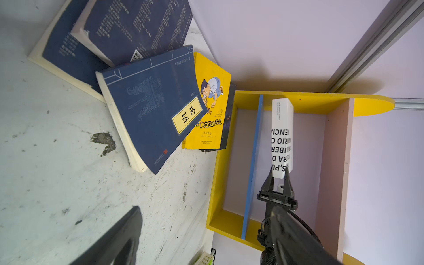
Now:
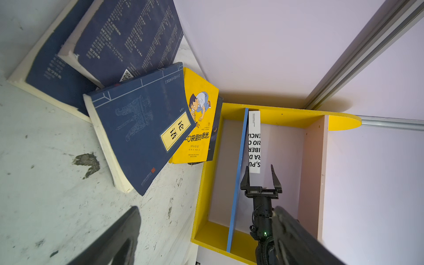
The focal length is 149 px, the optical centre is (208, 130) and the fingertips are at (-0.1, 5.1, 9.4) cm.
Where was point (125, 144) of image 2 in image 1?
[137, 124]
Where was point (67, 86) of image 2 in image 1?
[81, 64]
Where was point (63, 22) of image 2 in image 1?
[73, 1]
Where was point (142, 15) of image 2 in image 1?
out of view
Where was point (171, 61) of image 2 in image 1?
[181, 44]
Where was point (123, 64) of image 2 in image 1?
[133, 44]
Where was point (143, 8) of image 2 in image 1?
out of view
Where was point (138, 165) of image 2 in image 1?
[151, 145]
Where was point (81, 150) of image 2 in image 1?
[98, 129]
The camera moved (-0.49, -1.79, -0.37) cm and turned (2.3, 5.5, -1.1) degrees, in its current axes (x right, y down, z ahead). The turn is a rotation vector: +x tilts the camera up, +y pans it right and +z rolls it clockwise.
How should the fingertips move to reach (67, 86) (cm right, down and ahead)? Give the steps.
Match in image 1: (81, 64)
Lens distortion: small
With the camera's turn undone = (81, 64) rotated by (-2.3, -5.5, 1.1) degrees = (58, 63)
Disparity in y = 63 - 86 = -23 px
Pixels from centre = 63 - 130 = -67 px
Depth = (focal length · move down - pixels from centre · move ahead) / disparity = (149 · (-1.79) - (-67) · (-0.37)) / (-23) = (-266.71 - 24.79) / (-23) = -291.5 / (-23) = 12.7 cm
Right of the camera ≈ -11.9 cm
Down from the camera ≈ -3.5 cm
From the fingertips = (right, down, depth) - fingertips = (-11.9, -3.5, 12.7) - (-0.1, 5.1, 9.4) = (-11.8, -8.6, 3.3) cm
Between the fingers? no
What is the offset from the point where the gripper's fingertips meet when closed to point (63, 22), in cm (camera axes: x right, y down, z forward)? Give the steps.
Match in image 1: (73, 1)
Lens distortion: small
With the camera's turn undone = (73, 1) rotated by (-2.3, -5.5, 1.1) degrees = (53, -3)
Disparity in y = -3 - 22 = -25 px
Pixels from centre = -3 - 130 = -133 px
Depth = (focal length · move down - pixels from centre · move ahead) / disparity = (149 · (-1.79) - (-133) · (-0.37)) / (-25) = (-266.71 - 49.21) / (-25) = -315.92 / (-25) = 12.6 cm
Right of the camera ≈ -12.3 cm
Down from the camera ≈ -8.5 cm
From the fingertips = (right, down, depth) - fingertips = (-12.3, -8.5, 12.6) - (-0.1, 5.1, 9.4) = (-12.2, -13.6, 3.2) cm
Between the fingers? no
